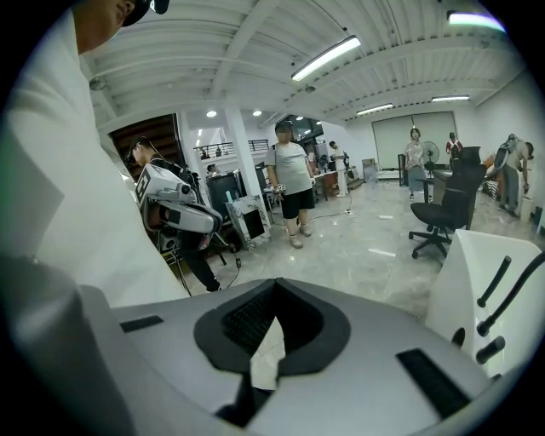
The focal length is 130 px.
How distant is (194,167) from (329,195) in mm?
3716

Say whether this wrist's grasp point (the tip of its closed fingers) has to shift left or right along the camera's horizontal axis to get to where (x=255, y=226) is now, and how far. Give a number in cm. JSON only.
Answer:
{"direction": "left", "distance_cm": 32.0}

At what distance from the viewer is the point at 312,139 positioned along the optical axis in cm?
538.4

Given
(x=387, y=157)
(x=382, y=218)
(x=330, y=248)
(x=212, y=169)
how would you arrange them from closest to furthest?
(x=330, y=248), (x=382, y=218), (x=212, y=169), (x=387, y=157)

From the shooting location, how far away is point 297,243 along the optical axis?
176.0 centimetres

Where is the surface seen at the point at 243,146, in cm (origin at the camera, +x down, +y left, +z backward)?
(-132.7, 59.4, -219.9)

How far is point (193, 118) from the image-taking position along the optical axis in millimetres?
3035

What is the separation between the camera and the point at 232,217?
2126 mm

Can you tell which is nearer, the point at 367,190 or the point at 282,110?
the point at 282,110

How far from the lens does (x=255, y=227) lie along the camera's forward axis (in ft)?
6.673

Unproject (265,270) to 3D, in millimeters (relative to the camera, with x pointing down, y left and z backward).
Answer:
(640, 125, -1470)

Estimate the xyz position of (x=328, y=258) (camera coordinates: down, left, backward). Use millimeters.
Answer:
(480, -606, -1388)

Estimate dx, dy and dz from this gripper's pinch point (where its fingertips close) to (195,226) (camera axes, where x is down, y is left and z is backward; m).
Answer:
(-0.038, 0.110, -0.063)

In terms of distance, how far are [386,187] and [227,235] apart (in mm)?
4736

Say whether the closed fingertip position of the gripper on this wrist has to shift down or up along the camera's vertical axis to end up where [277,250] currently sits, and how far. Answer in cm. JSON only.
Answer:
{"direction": "down", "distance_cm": 43.6}

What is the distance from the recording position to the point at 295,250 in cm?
171.1

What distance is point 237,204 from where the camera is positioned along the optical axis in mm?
1810

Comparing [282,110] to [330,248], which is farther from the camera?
[282,110]

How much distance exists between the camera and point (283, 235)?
87.65 inches

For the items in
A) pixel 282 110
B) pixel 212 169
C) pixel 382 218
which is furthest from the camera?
pixel 212 169

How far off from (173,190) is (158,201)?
0.039 m

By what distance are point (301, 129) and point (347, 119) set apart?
217.6cm

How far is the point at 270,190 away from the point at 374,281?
2295 mm

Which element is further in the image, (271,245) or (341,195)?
(341,195)

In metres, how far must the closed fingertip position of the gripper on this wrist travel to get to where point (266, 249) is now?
1.865

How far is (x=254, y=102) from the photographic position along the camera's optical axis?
90.12 inches

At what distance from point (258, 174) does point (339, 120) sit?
454.5cm
